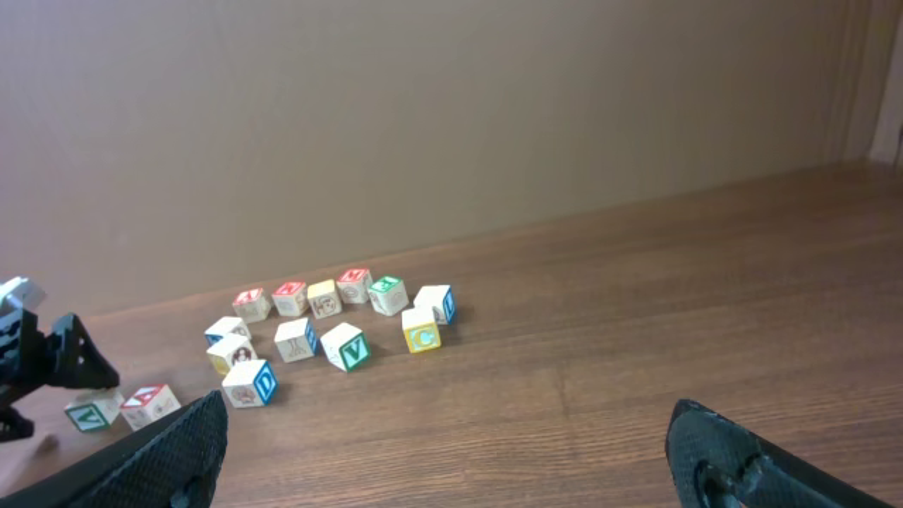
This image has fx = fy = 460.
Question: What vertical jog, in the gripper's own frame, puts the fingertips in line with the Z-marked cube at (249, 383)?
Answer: You'd move 195 millimetres down.

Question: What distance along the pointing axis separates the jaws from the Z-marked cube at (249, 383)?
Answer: Something like 239 millimetres.

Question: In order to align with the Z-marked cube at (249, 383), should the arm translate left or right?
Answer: Looks like left.

